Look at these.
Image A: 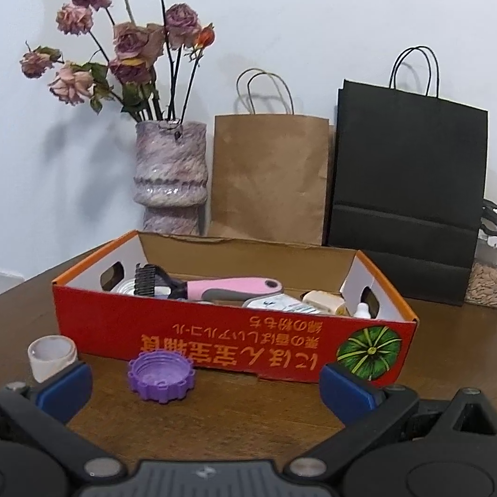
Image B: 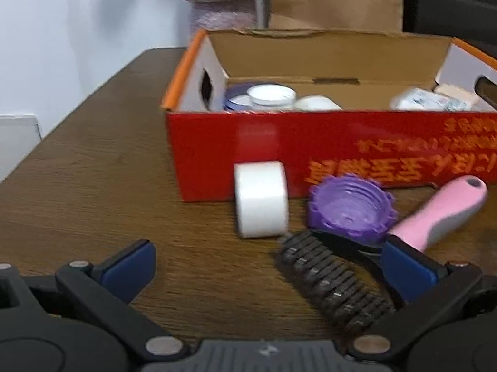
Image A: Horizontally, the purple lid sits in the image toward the left.
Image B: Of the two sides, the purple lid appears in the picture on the right.
